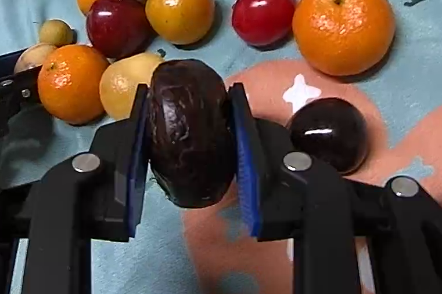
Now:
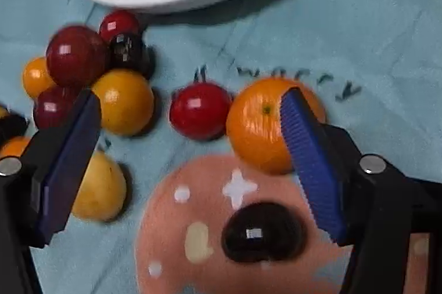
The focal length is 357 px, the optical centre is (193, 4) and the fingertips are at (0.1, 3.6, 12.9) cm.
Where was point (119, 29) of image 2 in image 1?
out of view
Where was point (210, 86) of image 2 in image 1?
out of view
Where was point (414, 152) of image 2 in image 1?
out of view
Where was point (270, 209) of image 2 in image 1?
[338, 105]
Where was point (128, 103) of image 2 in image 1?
[189, 6]
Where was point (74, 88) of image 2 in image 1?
out of view
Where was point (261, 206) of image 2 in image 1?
[329, 101]
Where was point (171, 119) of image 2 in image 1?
[233, 23]
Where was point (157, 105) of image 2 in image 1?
[218, 14]
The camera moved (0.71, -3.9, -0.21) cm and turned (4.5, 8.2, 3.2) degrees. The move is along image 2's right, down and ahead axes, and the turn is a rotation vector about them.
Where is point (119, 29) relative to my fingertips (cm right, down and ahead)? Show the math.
Same point in image 1: out of view, so can't triangulate
Estimated depth ≈ 25.3 cm
Right of the camera = (x − centre x) × depth / focal length = (119 − 193) × 25.3 / 357 = -5.2 cm
Down from the camera = (y − centre y) × depth / focal length = (29 − 4) × 25.3 / 357 = 1.8 cm
Offset = (right, down, depth) − fingertips = (-5.2, 1.8, 25.3) − (0.1, 3.6, 12.9) = (-5.3, -1.8, 12.4) cm
If I closed now, would that point be between the fingertips? no
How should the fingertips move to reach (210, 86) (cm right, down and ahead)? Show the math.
Same point in image 1: out of view, so can't triangulate
Estimated depth ≈ 17.8 cm
Right of the camera = (x − centre x) × depth / focal length = (210 − 193) × 17.8 / 357 = 0.8 cm
Down from the camera = (y − centre y) × depth / focal length = (86 − 4) × 17.8 / 357 = 4.1 cm
Offset = (right, down, depth) − fingertips = (0.8, 4.1, 17.8) − (0.1, 3.6, 12.9) = (0.7, 0.5, 4.9) cm
If I closed now, would that point be between the fingertips? no
